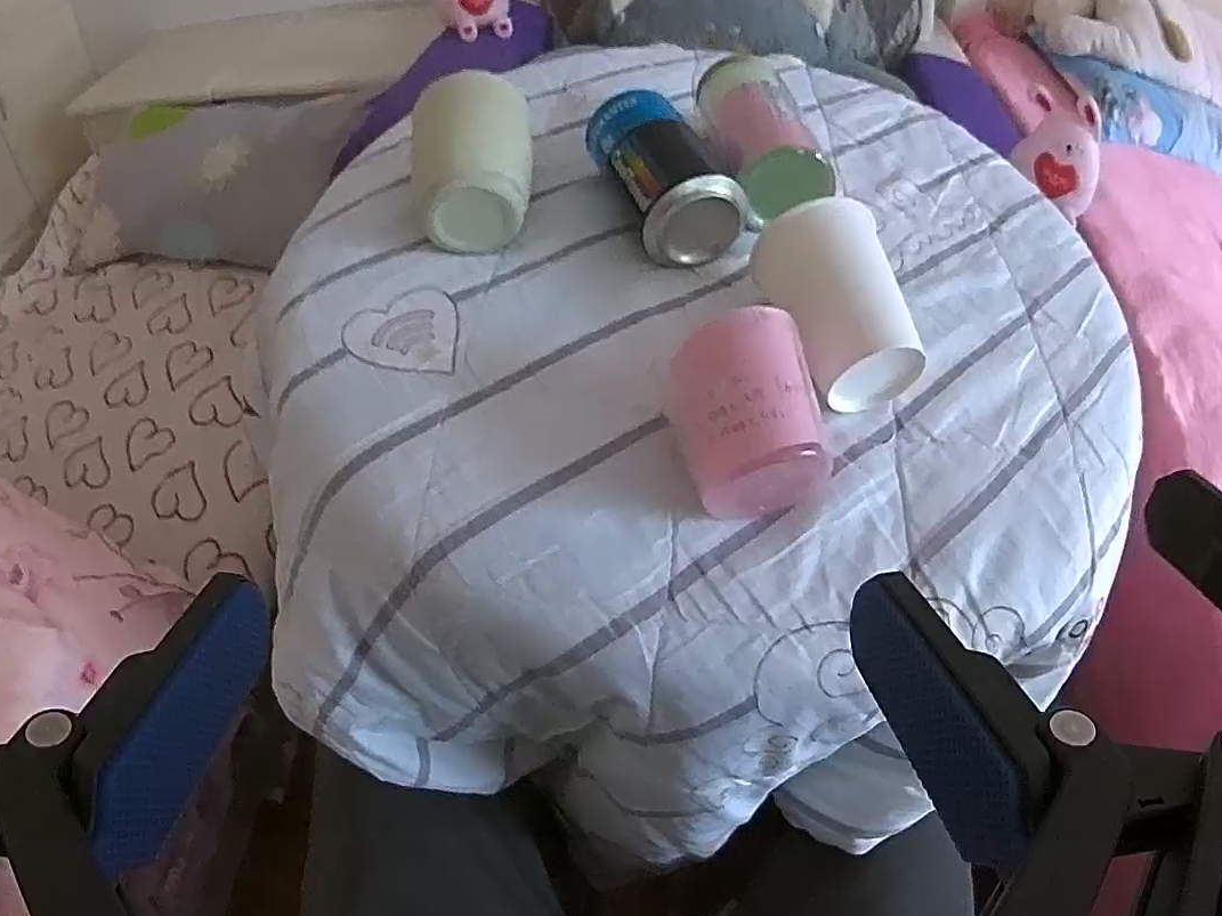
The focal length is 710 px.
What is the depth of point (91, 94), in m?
1.319
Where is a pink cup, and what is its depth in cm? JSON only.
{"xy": [749, 414], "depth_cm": 25.8}
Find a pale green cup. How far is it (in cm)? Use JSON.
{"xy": [471, 160], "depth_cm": 37.5}
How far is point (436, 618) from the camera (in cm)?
29.1
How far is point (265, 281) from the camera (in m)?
1.071
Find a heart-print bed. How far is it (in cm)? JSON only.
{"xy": [104, 380], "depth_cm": 93.9}
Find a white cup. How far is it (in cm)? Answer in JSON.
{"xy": [840, 302], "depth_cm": 30.0}
